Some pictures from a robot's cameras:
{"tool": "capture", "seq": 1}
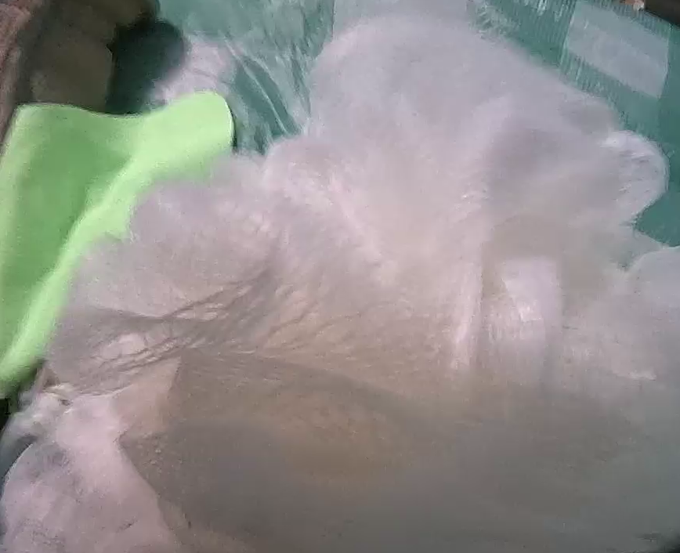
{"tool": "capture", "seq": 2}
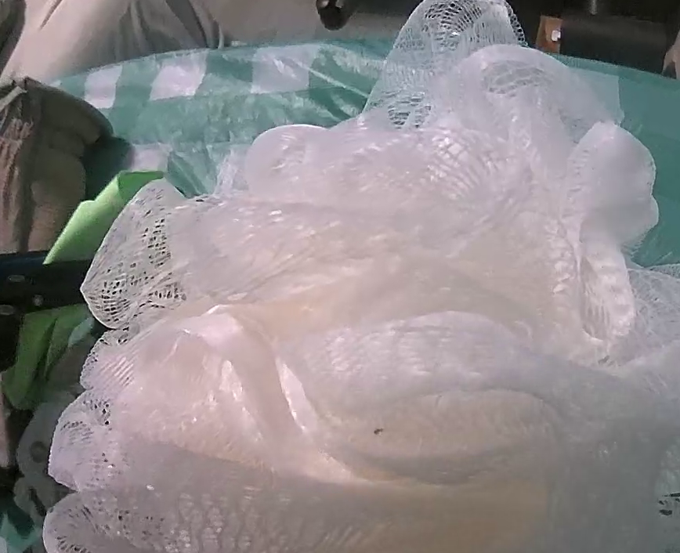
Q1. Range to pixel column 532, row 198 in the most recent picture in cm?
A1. Roughly 8.1 centimetres from the viewpoint.

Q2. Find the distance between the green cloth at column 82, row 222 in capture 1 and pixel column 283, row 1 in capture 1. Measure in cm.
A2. It comes to 10.5 centimetres.

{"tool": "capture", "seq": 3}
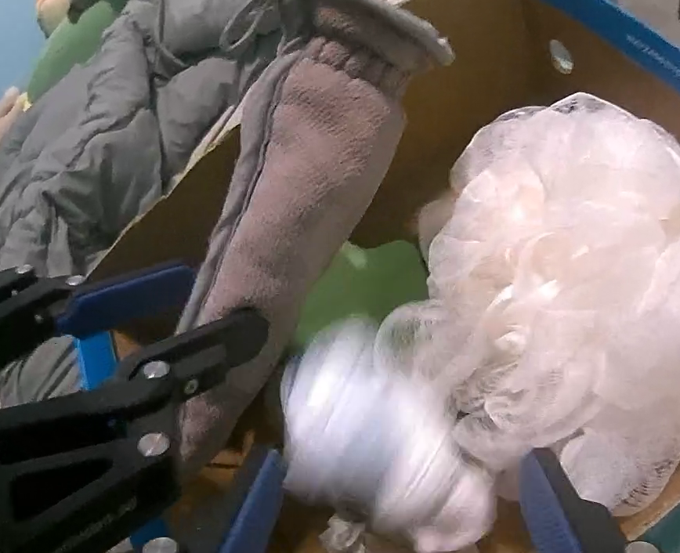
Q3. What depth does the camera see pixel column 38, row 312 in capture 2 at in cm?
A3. Around 15.2 centimetres.

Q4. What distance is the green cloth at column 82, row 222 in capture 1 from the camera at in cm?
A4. Its depth is about 13.9 centimetres.

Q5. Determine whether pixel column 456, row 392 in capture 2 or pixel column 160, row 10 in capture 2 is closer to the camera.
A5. Pixel column 456, row 392 in capture 2, by the look of it.

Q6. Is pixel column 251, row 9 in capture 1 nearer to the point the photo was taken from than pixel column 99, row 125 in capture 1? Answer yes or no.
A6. No

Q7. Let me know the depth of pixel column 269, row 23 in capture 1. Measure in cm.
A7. It's about 16.0 centimetres away.

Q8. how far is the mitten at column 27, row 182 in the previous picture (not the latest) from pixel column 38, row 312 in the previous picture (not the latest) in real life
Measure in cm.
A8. They're about 9.7 centimetres apart.

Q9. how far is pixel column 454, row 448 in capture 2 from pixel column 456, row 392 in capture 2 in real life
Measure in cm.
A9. Just about 0.8 centimetres.

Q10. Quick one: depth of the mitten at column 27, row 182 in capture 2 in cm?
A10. Approximately 20.8 centimetres.

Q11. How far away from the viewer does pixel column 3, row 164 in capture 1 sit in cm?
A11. I'd say 12.5 centimetres.

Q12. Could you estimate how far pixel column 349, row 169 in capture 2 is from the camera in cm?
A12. 9.1 centimetres, roughly.

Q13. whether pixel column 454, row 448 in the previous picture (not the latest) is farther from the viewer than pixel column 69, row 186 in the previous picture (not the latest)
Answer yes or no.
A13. No

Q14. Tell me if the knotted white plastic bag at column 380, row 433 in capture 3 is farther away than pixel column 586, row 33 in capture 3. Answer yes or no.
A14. No

